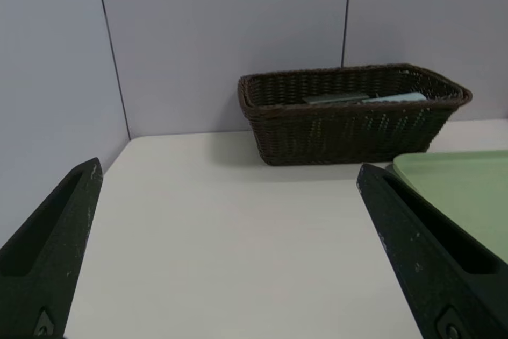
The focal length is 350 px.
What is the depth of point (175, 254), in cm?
36.3
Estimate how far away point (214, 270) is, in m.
0.34
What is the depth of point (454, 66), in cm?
58.0
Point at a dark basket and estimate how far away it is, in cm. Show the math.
Position in the image: (343, 129)
Endpoints: (248, 121), (458, 108)
Size in pixels = √((458 - 248)² + (121 - 108)²) = 210 px
Physical size ≈ 25.9 cm
Distance = focal length × physical size / size in pixels = 350 × 25.9 / 210 = 43.2 cm
